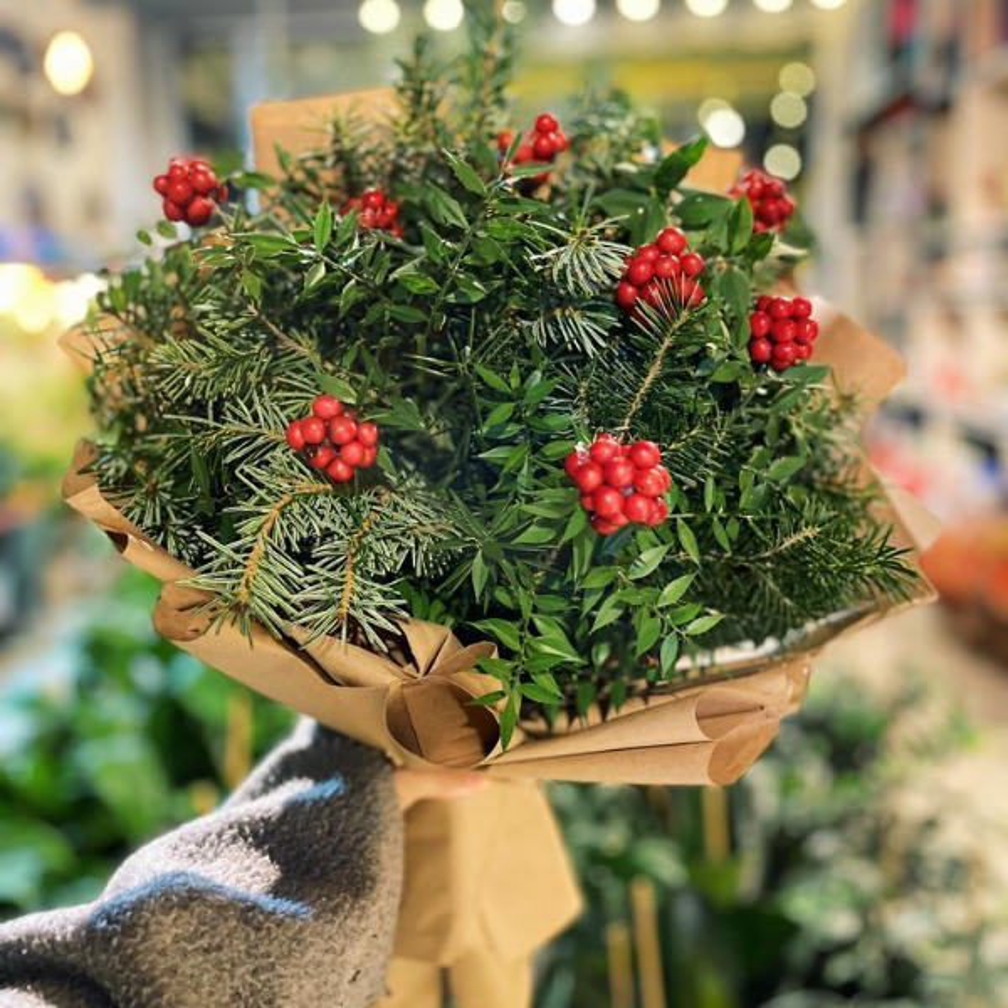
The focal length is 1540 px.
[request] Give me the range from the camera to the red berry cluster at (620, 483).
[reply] About 692 millimeters
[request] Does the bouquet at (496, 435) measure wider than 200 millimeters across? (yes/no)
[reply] Yes
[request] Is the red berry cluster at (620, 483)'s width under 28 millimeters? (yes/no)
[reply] No
